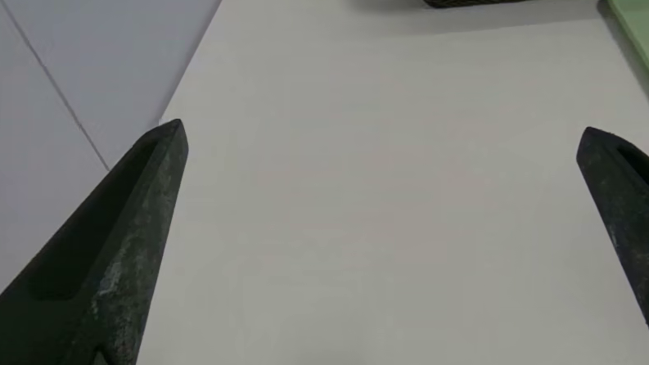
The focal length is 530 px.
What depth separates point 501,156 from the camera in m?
0.375

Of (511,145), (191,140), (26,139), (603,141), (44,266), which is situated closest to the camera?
(44,266)

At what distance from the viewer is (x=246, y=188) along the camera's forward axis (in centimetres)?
40.0

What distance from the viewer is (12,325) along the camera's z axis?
71 mm

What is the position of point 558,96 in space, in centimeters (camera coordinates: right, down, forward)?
(18.5, -6.8, 40.8)

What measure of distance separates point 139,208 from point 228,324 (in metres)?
0.242

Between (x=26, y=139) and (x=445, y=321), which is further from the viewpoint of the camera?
(x=26, y=139)

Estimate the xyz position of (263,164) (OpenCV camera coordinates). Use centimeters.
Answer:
(-4.8, -1.5, 41.7)

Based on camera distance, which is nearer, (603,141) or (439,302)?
(603,141)

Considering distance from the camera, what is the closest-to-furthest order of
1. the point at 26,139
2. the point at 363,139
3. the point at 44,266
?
the point at 44,266 → the point at 26,139 → the point at 363,139

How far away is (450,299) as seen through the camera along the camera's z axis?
30.4 cm

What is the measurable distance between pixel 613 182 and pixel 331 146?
0.318 metres

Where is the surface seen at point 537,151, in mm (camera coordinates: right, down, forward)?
(152, -22, 371)

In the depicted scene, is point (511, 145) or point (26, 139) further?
point (511, 145)

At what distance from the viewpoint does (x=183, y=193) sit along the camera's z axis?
40.9 centimetres

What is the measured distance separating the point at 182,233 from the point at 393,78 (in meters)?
0.224

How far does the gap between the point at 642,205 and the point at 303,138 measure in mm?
346

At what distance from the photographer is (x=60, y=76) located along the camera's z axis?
35.8 centimetres

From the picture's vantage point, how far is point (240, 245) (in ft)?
1.183

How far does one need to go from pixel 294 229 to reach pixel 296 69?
19.9 centimetres

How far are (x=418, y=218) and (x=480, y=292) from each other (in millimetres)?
67

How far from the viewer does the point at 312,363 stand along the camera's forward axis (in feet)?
0.961

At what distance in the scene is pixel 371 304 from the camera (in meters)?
0.311
